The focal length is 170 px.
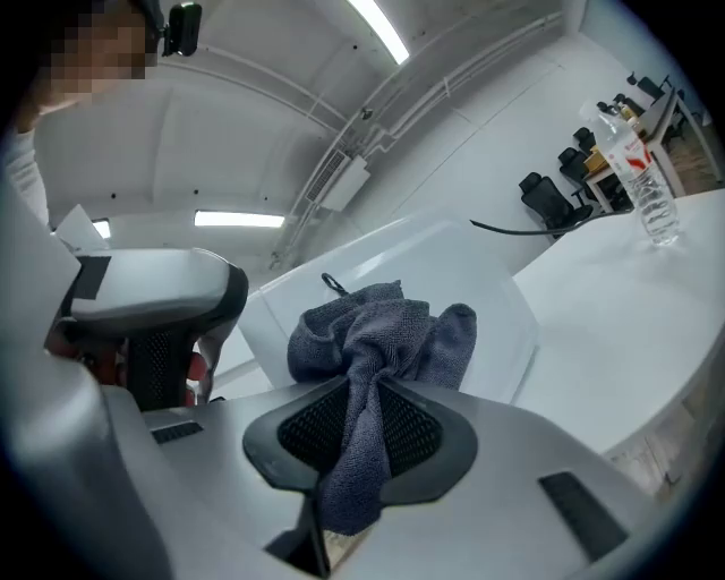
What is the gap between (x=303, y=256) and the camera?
3.941m

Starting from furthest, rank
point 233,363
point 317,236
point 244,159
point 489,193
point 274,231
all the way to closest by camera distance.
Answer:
point 317,236, point 274,231, point 233,363, point 489,193, point 244,159

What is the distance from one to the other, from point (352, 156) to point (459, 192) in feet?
5.305

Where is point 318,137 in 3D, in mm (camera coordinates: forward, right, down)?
(1945, -646, -2255)

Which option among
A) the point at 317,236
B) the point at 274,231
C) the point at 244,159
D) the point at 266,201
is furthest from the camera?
the point at 317,236

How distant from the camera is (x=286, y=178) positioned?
224.6 centimetres

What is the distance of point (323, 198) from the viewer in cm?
245.8

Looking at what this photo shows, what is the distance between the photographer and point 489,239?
6.512ft

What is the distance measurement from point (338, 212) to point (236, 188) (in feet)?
6.021

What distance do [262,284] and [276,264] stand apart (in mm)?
586

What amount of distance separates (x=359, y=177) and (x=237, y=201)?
1.905 m

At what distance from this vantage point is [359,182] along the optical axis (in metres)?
2.549

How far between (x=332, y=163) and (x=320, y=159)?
518 mm

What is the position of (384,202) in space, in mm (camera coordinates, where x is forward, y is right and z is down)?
(2656, 351, -1515)

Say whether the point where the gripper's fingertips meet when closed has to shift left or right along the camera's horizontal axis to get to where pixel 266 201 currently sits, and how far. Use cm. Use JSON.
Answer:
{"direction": "left", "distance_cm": 155.4}

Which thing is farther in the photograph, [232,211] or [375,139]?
[375,139]

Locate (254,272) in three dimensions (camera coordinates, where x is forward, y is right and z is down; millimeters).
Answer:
(3174, -2242, -424)

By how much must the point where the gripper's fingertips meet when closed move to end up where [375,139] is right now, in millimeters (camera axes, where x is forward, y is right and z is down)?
(1812, 174, -2185)

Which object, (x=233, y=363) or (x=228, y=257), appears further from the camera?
(x=228, y=257)

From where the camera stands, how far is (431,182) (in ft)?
7.245

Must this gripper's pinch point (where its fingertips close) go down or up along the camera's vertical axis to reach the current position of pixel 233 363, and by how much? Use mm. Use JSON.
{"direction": "down", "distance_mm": 981}

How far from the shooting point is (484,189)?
1.851 meters

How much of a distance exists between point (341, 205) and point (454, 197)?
6.024 feet

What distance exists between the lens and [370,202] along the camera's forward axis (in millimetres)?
2778

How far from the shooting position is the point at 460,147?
1835mm

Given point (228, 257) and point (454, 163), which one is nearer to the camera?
point (454, 163)

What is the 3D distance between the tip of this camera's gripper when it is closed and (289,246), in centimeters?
361.6
